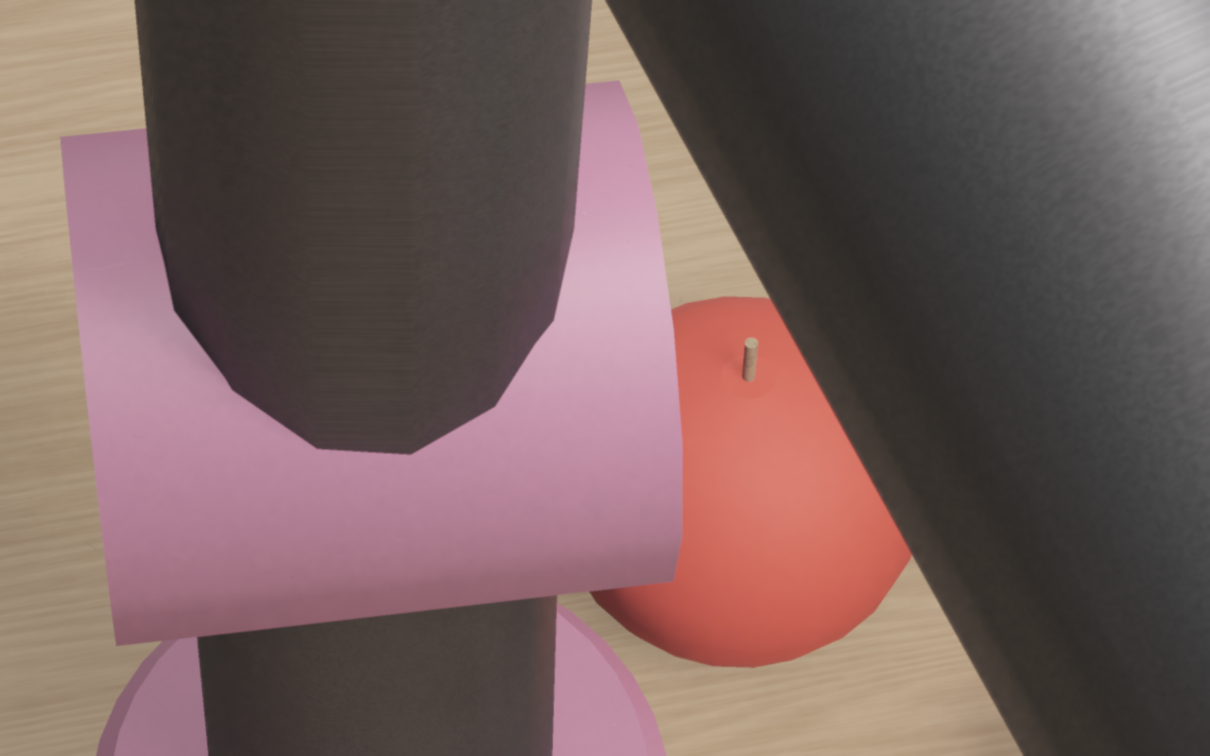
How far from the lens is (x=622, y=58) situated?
89.0cm

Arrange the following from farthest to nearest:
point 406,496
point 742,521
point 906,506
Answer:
point 742,521 → point 406,496 → point 906,506

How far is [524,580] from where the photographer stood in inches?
24.53

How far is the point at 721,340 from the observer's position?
2.491ft

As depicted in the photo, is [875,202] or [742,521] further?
[742,521]

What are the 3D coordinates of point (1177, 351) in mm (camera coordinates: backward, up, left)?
(-328, 2, -47)

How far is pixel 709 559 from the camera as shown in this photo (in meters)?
0.747

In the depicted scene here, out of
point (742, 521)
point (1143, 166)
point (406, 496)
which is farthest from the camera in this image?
point (742, 521)

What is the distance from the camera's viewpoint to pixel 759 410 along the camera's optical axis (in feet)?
2.456

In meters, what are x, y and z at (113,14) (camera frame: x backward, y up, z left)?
(-0.894, 0.080, 0.109)

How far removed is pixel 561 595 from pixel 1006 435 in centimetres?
47.0

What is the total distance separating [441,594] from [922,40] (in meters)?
0.299

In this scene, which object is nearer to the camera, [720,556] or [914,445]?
[914,445]

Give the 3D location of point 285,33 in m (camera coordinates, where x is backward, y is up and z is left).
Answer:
(-0.505, 0.043, 0.040)

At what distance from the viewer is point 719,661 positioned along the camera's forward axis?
2.520ft

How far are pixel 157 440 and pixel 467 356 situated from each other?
0.161 ft

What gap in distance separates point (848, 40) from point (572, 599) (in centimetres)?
46.9

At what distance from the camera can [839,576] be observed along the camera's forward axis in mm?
753

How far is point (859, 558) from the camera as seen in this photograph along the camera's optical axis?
0.754 meters

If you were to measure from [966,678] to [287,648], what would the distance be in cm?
18.8

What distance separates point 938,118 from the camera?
1.100 ft

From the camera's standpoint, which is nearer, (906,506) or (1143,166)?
(1143,166)

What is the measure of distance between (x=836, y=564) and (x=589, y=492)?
151 millimetres
